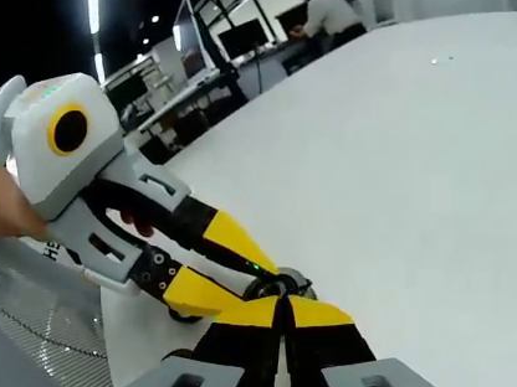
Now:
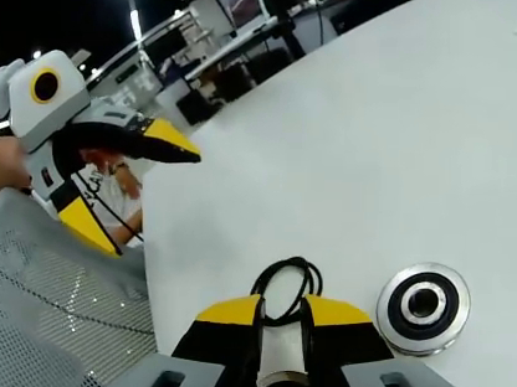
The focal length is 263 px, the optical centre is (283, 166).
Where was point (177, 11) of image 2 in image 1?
[139, 56]
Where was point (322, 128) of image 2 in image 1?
[242, 171]
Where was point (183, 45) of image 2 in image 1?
[144, 90]
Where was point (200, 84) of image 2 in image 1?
[161, 130]
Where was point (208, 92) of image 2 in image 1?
[168, 138]
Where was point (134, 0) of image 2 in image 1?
[99, 43]
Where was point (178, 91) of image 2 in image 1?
[140, 137]
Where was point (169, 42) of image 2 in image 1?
[131, 88]
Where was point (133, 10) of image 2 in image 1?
[97, 54]
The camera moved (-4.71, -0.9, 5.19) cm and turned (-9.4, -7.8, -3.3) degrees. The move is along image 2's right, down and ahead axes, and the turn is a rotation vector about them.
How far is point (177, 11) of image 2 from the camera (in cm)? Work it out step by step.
Same point in image 1: (139, 56)
Lens distortion: too large to triangulate
Depth ≈ 422.9 cm
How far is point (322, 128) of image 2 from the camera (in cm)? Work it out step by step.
Same point in image 1: (242, 171)
Lens distortion: small
Corrected for the turn = (242, 171) rotated by (9.4, 7.8, 3.3) degrees = (279, 126)
Parallax in x = 279 − 322 = -43 px
Pixels from centre = 279 − 283 = -4 px
Depth = (focal length × move right − pixels from centre × move ahead) ÷ parallax = (263 × (-4.71) − (-4) × 5.19) ÷ (-43) = (-1238.73 − (-20.76)) ÷ (-43) = -1217.97 ÷ (-43) = 28.3 cm
